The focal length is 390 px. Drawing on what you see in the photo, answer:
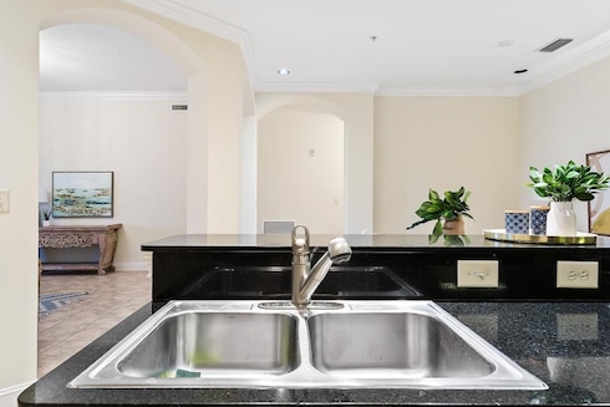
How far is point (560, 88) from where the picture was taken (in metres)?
4.18

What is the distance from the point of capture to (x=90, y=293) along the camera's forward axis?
15.2ft

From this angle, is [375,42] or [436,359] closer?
[436,359]

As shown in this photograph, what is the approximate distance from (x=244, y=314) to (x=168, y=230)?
5.25 meters

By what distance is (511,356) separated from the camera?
698 mm

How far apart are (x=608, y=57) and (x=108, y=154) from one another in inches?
246

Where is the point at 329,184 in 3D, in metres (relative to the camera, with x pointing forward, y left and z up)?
(7.15, -0.45, 0.34)

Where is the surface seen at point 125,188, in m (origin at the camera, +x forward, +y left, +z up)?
(5.93, 2.70, 0.23)

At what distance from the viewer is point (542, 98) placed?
178 inches

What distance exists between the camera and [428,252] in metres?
1.11

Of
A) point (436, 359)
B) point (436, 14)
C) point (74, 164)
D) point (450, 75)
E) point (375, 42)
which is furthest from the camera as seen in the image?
point (74, 164)

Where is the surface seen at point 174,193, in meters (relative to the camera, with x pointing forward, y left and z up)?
(5.94, 1.96, 0.15)

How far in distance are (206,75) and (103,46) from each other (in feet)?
5.24

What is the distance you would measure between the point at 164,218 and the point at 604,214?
213 inches

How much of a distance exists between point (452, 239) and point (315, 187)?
5.78 meters

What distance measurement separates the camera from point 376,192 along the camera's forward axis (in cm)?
506

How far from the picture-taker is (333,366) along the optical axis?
102 centimetres

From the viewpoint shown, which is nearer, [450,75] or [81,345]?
[81,345]

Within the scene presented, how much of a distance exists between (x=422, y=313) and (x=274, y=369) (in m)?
0.41

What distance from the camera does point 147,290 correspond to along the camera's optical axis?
4737 millimetres

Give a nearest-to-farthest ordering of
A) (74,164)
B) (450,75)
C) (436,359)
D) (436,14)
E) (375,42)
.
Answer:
1. (436,359)
2. (436,14)
3. (375,42)
4. (450,75)
5. (74,164)

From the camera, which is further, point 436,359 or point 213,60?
point 213,60

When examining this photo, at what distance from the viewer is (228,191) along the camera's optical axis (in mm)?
3347
